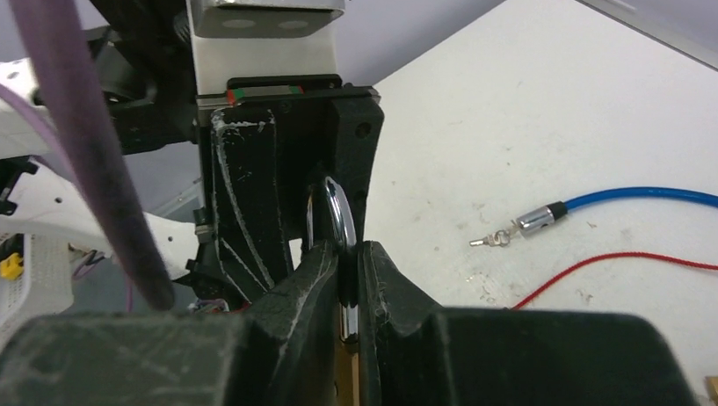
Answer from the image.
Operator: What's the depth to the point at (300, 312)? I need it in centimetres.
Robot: It's 7.8 centimetres away.
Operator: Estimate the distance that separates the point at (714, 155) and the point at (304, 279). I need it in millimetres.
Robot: They're about 601 millimetres apart.
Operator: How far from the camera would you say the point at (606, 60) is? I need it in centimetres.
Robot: It's roughly 60.0 centimetres from the lens.
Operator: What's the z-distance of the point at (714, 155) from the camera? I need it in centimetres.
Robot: I'd estimate 47.7 centimetres.
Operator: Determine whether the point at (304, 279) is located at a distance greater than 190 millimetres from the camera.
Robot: No.
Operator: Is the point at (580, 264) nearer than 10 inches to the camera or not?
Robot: No.
